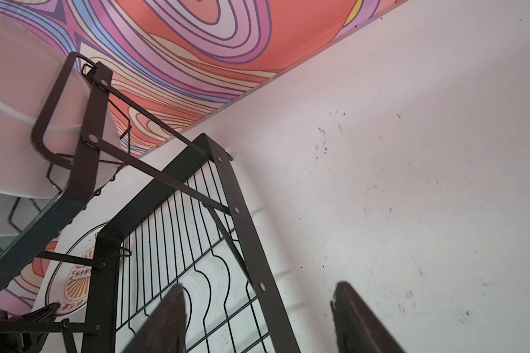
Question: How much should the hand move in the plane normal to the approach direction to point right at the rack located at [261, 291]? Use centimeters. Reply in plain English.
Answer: In the end effector's frame, pointing the fingers straight at the rack located at [261, 291] calls for a shift of 0.9cm right and 15.4cm down.

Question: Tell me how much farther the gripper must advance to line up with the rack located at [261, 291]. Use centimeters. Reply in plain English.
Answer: For the fingertips to be even with the rack located at [261, 291], the arm must advance 11.4cm.

